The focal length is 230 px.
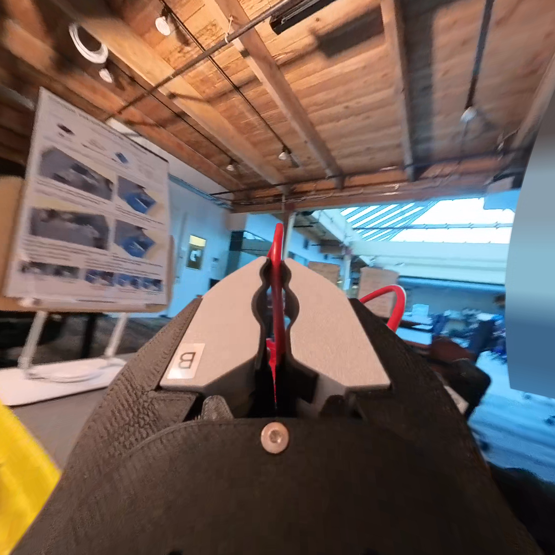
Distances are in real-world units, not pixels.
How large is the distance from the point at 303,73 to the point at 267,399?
3.526 meters

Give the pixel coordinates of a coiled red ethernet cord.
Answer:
[277, 288]

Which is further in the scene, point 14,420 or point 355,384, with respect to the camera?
point 14,420

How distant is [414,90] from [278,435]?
3706mm

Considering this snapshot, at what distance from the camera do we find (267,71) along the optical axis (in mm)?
2495

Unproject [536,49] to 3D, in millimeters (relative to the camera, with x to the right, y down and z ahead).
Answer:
(2318, -2039, 2085)

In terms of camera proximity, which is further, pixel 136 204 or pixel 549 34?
pixel 549 34

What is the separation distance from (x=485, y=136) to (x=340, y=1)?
258.4 cm

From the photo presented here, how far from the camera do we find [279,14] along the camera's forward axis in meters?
1.778

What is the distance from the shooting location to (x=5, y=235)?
387mm

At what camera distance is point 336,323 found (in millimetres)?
83

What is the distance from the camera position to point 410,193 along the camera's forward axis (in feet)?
13.379

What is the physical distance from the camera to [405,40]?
2.169 meters

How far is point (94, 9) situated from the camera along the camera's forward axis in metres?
2.202

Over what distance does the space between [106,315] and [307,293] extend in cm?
528.8

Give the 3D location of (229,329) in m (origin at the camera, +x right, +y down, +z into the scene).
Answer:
(-0.017, 0.018, 0.080)

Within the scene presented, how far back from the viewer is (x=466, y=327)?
4.952 m

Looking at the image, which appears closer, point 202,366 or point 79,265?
point 202,366
